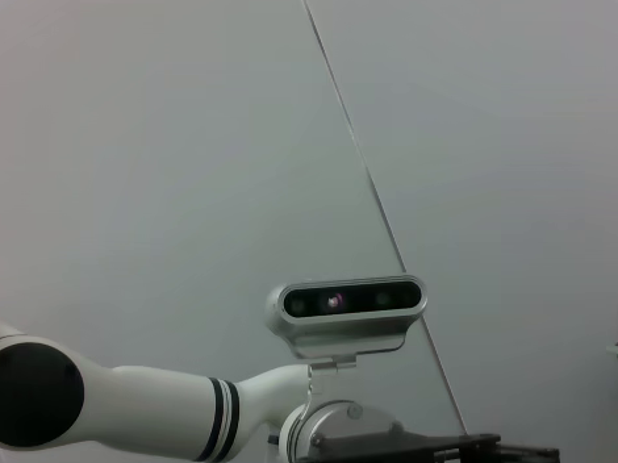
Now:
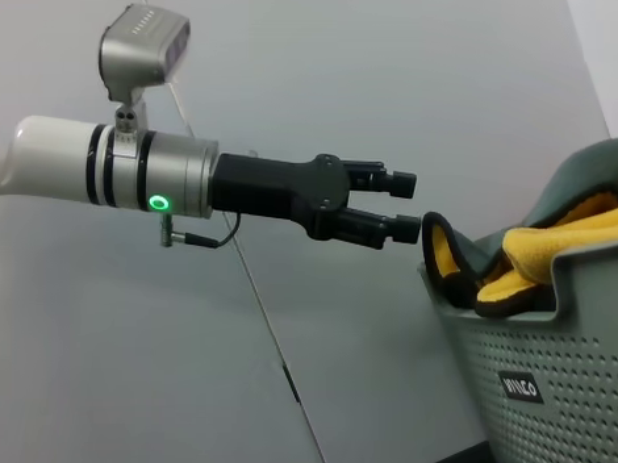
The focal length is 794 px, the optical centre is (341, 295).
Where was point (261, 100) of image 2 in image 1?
[448, 178]
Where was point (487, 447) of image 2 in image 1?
out of view
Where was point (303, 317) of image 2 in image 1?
[486, 392]
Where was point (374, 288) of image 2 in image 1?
[561, 365]
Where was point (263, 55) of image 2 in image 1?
[451, 135]
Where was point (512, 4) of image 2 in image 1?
out of view
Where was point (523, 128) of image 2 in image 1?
out of view
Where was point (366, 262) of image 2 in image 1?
[552, 337]
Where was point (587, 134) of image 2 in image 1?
out of view
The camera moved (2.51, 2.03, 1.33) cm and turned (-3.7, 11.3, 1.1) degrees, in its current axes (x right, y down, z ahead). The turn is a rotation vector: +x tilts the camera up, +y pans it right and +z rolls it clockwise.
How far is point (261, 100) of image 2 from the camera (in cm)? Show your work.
Same point in image 1: (448, 178)
Lens distortion: small
With the camera's turn undone = (448, 178) rotated by (3.7, -11.3, -1.1) degrees = (288, 125)
Disparity in x = 288 - 261 = 27 px
Pixels from centre = 288 - 341 = -53 px
Depth = (focal length * move right - pixels from centre * move ahead) / disparity = (794 * 2.51 - (-53) * 1.33) / 27 = (1992.94 - (-70.49)) / 27 = 2063.43 / 27 = 76.4 cm
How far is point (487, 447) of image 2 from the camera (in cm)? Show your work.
Same point in image 1: out of view, so can't triangulate
Depth: about 77.3 cm
